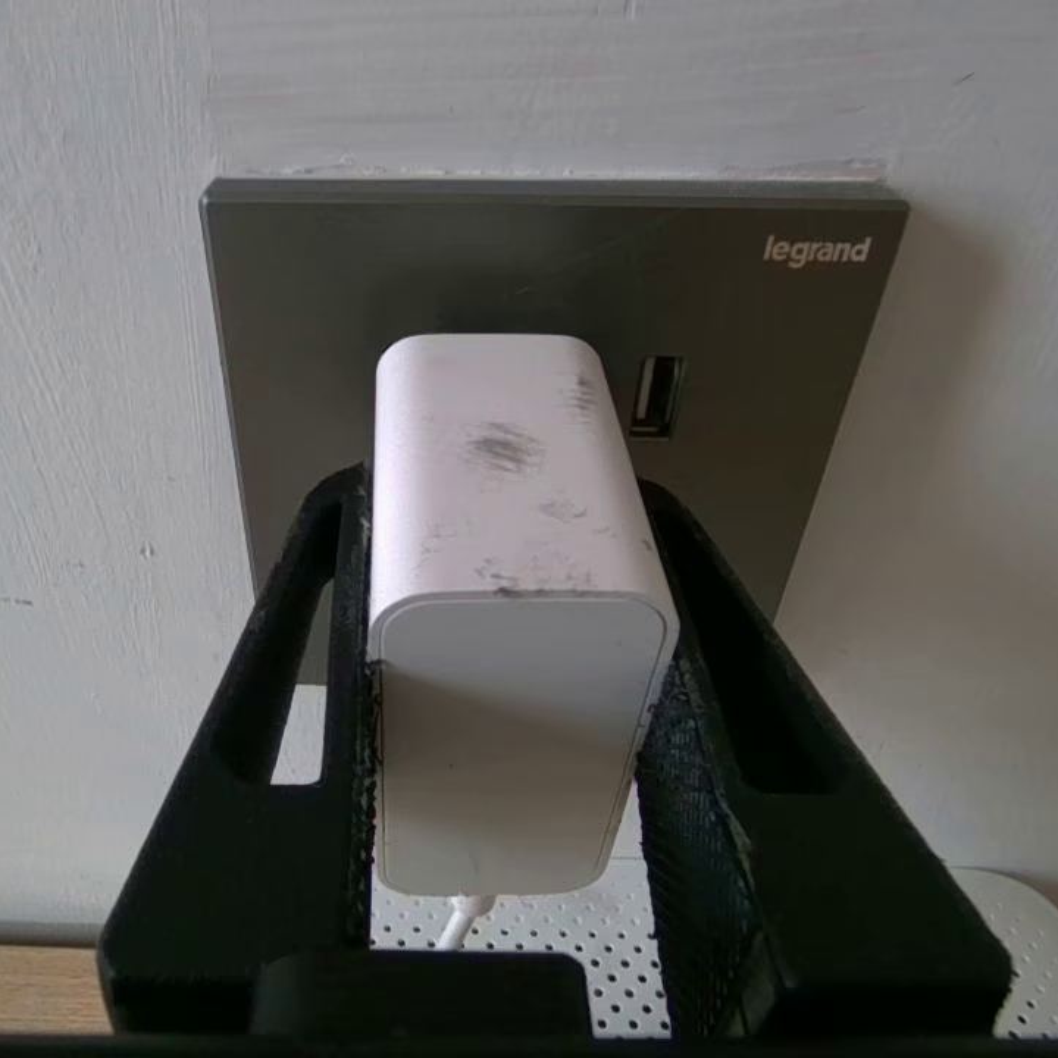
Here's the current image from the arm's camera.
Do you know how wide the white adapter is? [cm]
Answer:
3.0
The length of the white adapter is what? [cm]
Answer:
7.3
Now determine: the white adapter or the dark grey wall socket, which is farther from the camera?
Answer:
dark grey wall socket
